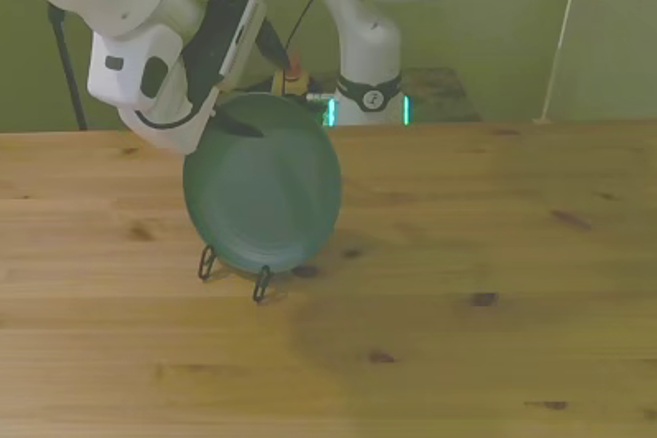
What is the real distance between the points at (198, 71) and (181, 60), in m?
0.021
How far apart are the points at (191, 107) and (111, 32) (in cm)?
10.8
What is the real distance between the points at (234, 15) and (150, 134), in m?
0.136
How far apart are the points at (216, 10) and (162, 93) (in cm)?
9.6
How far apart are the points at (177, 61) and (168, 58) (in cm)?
2.2
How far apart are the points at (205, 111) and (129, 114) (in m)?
0.082
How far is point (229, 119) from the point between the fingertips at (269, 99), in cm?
7.4
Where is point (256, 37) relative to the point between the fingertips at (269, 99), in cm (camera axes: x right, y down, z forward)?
-1.2, -5.5, -5.4
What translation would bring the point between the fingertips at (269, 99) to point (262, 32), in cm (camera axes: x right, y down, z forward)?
-0.6, -6.0, -5.3
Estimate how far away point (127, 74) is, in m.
0.503
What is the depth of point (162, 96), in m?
0.527
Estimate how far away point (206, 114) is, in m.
0.597
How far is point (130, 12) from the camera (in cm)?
47.4
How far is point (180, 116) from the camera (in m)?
0.562
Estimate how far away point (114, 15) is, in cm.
47.4
